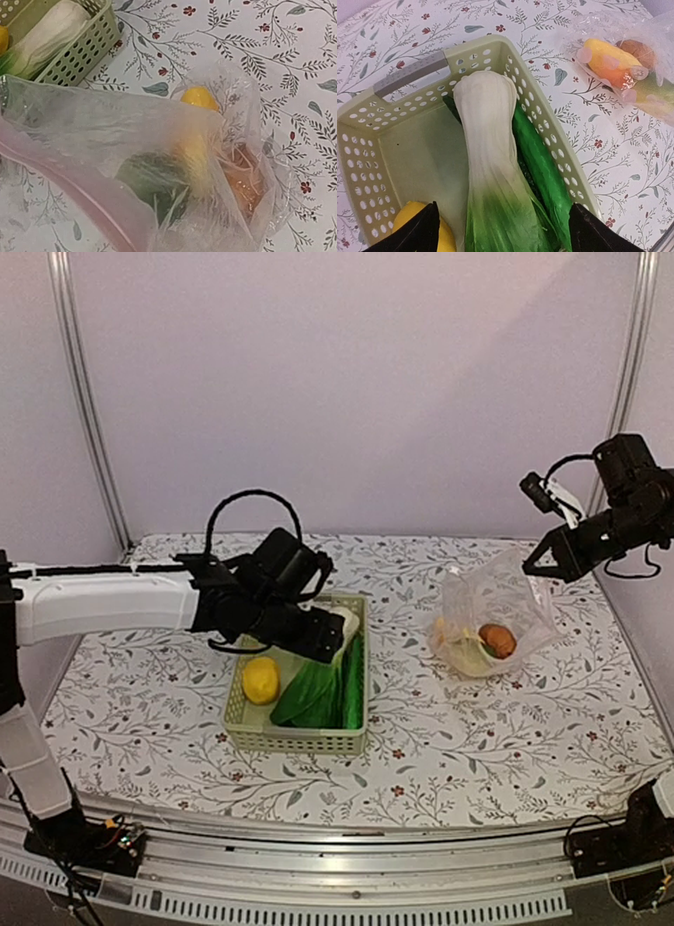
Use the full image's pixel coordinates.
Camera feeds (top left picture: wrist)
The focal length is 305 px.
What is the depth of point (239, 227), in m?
0.278
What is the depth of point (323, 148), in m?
0.316
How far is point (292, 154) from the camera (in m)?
0.323
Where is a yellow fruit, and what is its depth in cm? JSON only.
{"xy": [196, 102], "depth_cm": 32.4}
